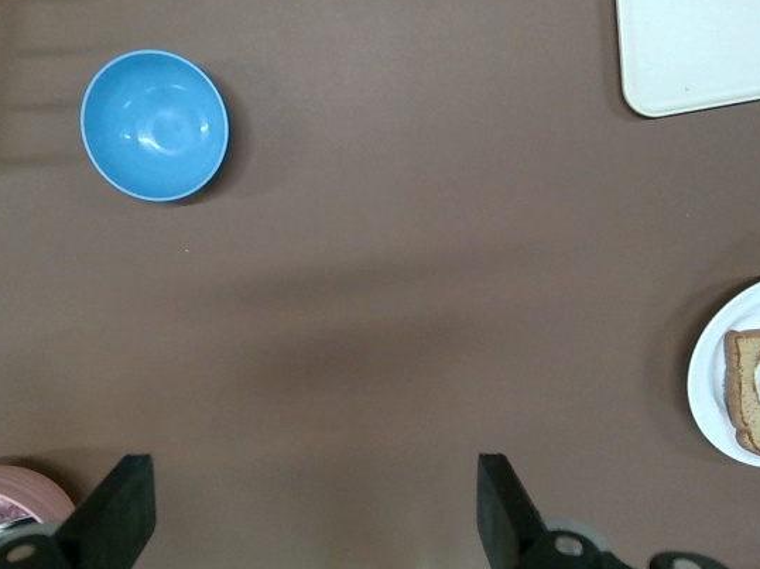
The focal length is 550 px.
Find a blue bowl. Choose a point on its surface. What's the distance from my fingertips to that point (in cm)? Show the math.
Where the fingertips would meet: at (317, 465), depth ≈ 16.4 cm
Blue bowl: at (154, 119), depth ≈ 53.7 cm
Forward = object depth - fingertip depth = 53.7 - 16.4 = 37.3 cm
Right of the fingertips ≈ -18.4 cm
Down from the fingertips ≈ -20.0 cm
Distance = √(forward² + right² + down²) = √(37.3² + (-18.4)² + (-20.0)²) = 46.2 cm
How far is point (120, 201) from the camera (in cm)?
55.9
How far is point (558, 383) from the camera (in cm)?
60.0
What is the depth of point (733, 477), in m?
0.62
